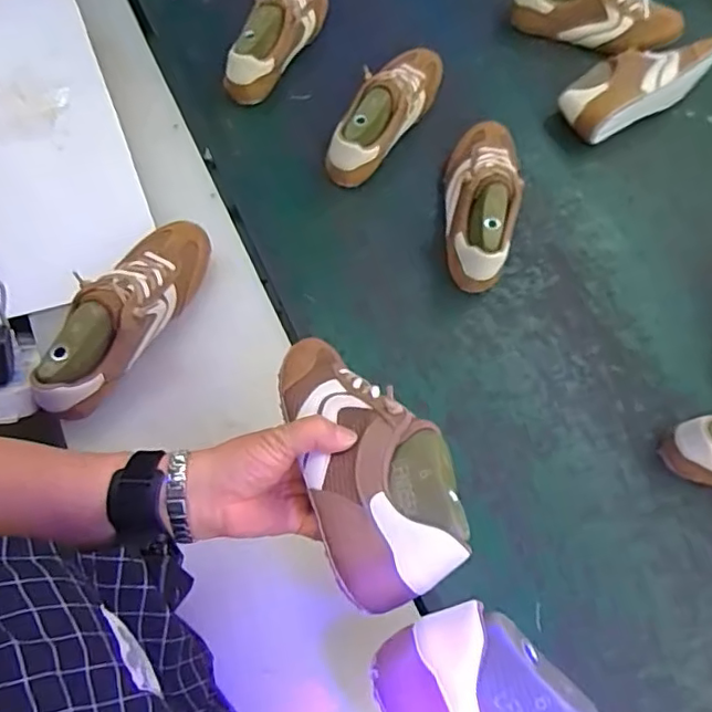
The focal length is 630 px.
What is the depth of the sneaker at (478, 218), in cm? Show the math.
Opposite edges: (482, 121), (482, 293)
Actual span across the view ≈ 20.7 cm
Span in pixels = 293 - 121 = 172 px
Depth = focal length · actual span / span in pixels = 630 · 20.7 / 172 = 75.8 cm
